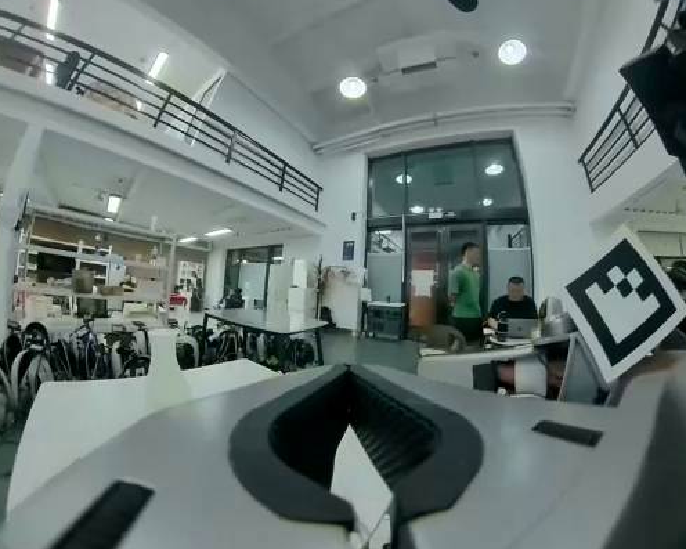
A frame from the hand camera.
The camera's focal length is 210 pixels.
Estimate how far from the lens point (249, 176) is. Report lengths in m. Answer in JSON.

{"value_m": 3.125}

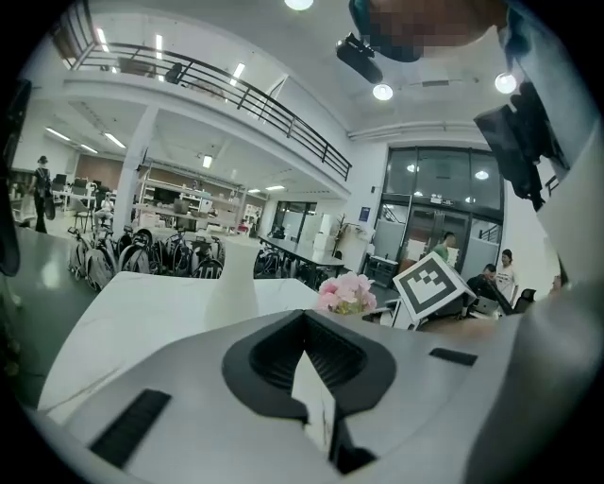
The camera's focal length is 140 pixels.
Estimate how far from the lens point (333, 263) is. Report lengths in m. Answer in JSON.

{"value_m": 1.491}

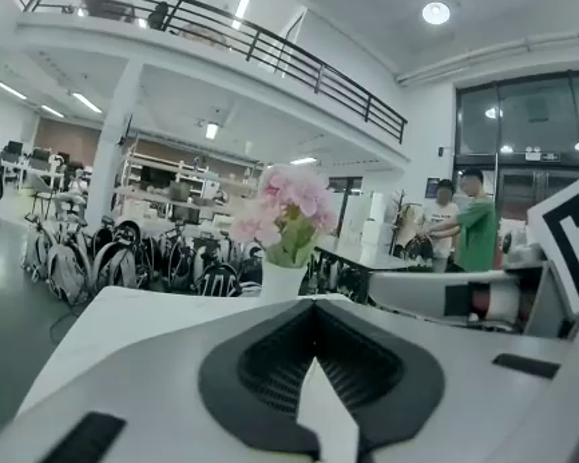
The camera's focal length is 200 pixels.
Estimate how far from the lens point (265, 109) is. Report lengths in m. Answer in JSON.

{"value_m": 2.801}

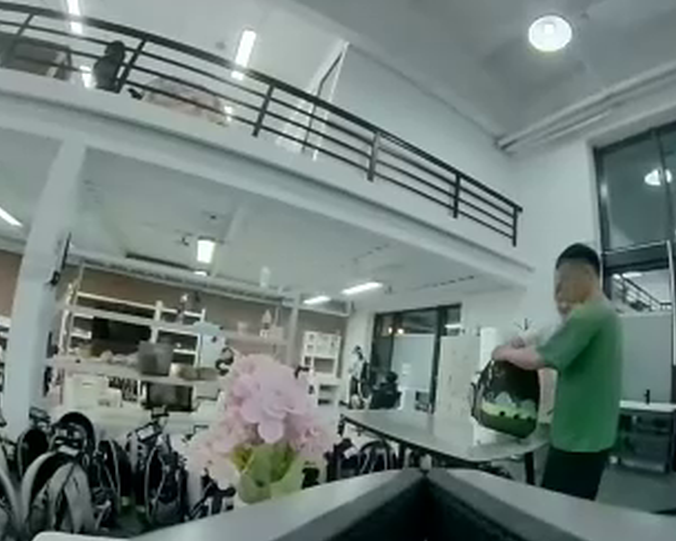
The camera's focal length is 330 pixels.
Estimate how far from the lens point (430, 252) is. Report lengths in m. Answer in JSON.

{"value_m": 3.832}

